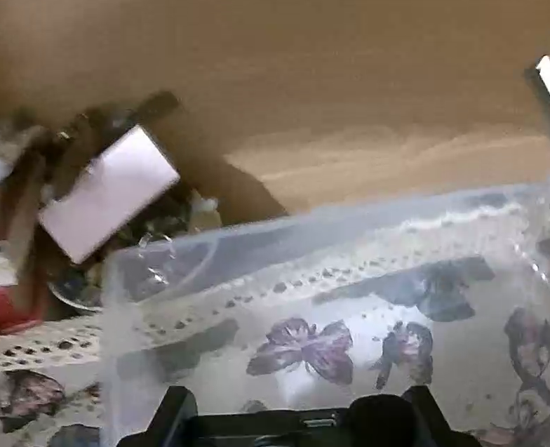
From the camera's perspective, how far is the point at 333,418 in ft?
0.33

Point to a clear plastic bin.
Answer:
(158, 282)

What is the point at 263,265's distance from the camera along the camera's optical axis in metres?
0.23

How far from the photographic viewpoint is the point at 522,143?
0.36m

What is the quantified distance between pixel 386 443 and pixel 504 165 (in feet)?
1.15

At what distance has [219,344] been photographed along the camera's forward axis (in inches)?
8.99

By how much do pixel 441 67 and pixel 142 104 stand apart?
215 mm

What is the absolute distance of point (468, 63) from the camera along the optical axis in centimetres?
29.9

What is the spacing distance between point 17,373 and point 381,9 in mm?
310

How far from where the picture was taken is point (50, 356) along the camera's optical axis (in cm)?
19.2

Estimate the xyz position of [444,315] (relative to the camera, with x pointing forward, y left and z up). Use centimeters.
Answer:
(23.6, -10.0, -5.2)

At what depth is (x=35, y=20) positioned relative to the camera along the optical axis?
205 mm

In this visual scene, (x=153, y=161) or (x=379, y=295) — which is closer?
(x=153, y=161)

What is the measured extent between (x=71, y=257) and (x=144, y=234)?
0.04 metres

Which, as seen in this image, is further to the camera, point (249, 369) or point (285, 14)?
point (285, 14)

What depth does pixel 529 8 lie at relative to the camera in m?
0.28

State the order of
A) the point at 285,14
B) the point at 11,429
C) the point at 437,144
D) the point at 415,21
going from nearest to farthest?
1. the point at 11,429
2. the point at 285,14
3. the point at 415,21
4. the point at 437,144

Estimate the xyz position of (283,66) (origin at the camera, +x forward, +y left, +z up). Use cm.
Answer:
(26.9, -0.5, 10.3)
